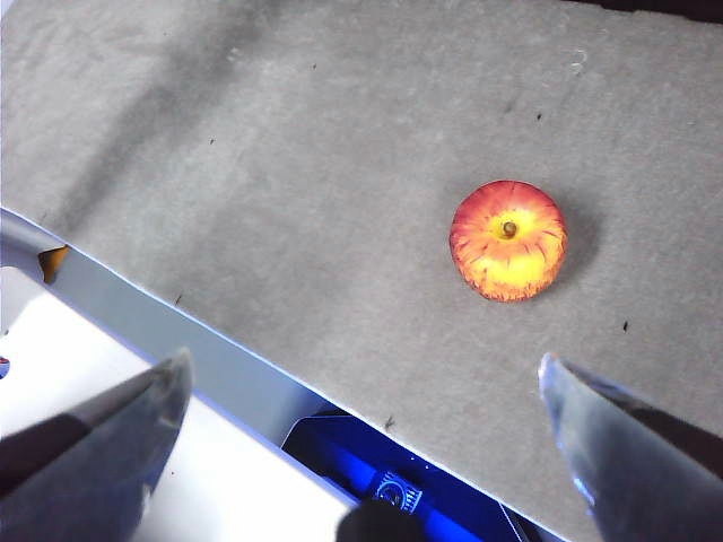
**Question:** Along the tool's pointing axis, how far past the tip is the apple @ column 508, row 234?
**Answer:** 6.7 inches along the approach axis.

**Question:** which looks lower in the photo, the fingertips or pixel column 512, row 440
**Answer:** In the photo, pixel column 512, row 440 appears lower than the fingertips.

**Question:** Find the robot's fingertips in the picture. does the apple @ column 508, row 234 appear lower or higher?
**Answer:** In the picture, the apple @ column 508, row 234 appears higher than the robot's fingertips.

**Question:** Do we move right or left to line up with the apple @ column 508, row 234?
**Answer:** I'm going with right.

